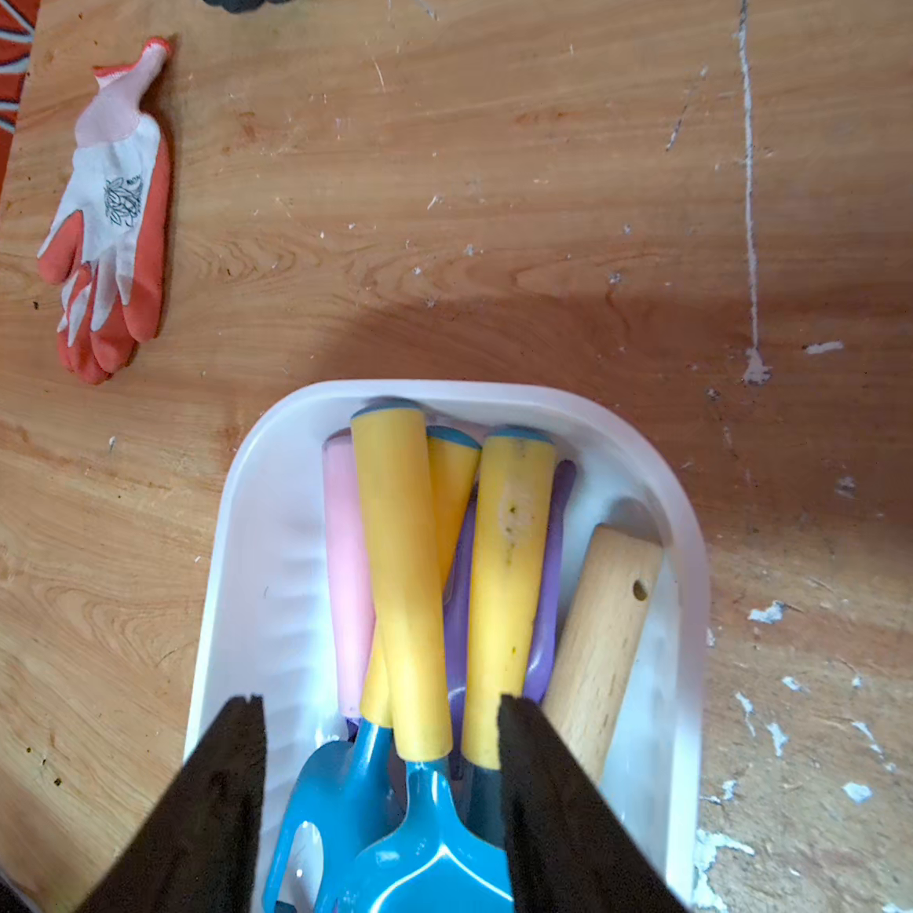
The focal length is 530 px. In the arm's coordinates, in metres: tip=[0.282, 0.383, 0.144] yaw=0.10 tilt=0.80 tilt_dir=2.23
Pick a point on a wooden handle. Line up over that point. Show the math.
Wooden handle: pixel (601, 641)
Going straight down, the gripper lands at: (527, 645)
Offset right in the image ≈ 0.021 m
Offset up in the image ≈ 0.001 m
Image right, in the arm's axes = (cos(yaw), sin(yaw)) = (cos(0.10), sin(0.10)) = (0.995, 0.100)
Image up, in the arm's axes = (-sin(yaw), cos(yaw)) = (-0.100, 0.995)
Move = offset right × image right + offset up × image up = 0.021 × (0.995, 0.100) + 0.001 × (-0.100, 0.995) = (0.021, 0.003) m
New position = tip + move = (0.282, 0.383) + (0.021, 0.003) = (0.303, 0.386) m
Distance to move = √(0.021² + 0.003²) = 0.021 m
Lined up already (within 0.02 m)? 0.021 ≥ 0.02, so no
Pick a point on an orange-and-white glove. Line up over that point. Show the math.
Orange-and-white glove: pixel (115, 217)
Going straight down, the gripper lands at: (527, 645)
Offset right in the image ≈ -0.267 m
Offset up in the image ≈ 0.226 m
Image right, in the arm's axes = (cos(yaw), sin(yaw)) = (cos(0.10), sin(0.10)) = (0.995, 0.100)
Image up, in the arm's axes = (-sin(yaw), cos(yaw)) = (-0.100, 0.995)
Move = offset right × image right + offset up × image up = -0.267 × (0.995, 0.100) + 0.226 × (-0.100, 0.995) = (-0.288, 0.198) m
New position = tip + move = (0.282, 0.383) + (-0.288, 0.198) = (-0.006, 0.581) m
Distance to move = √((-0.288)² + 0.198²) = 0.349 m
Lined up already (within 0.02 m)? 0.349 ≥ 0.02, so no
